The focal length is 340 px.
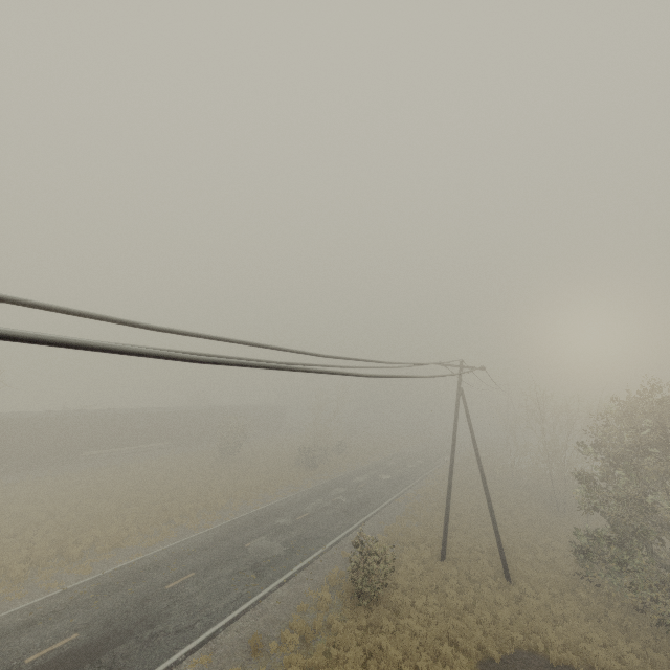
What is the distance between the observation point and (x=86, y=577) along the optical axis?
16312 mm

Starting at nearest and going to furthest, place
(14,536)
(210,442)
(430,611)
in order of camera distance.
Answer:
(430,611)
(14,536)
(210,442)

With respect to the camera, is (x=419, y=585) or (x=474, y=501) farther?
(x=474, y=501)

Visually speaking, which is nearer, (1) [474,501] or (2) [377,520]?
(2) [377,520]

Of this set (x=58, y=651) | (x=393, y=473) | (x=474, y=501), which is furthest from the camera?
(x=393, y=473)

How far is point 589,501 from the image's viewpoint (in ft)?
55.3

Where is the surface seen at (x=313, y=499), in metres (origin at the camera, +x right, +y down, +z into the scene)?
(-1.83, 14.03, 28.50)

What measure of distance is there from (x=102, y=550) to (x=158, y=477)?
13.7 m

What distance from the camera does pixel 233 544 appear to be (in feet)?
65.5

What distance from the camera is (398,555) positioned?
68.8 feet

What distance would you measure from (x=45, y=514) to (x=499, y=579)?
28.6 meters

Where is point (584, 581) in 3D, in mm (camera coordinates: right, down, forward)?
(14114, 13937, 18938)

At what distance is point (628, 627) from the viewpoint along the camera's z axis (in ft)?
50.2

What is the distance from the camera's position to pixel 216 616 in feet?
46.4

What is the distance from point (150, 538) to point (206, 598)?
7582 millimetres

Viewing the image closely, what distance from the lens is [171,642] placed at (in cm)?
1259

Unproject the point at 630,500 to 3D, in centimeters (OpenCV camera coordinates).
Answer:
(1328, 745, 1504)

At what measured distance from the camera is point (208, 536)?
2089cm

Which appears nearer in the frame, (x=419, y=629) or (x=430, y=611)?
(x=419, y=629)

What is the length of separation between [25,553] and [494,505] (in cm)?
3350

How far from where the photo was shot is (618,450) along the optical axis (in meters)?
18.1
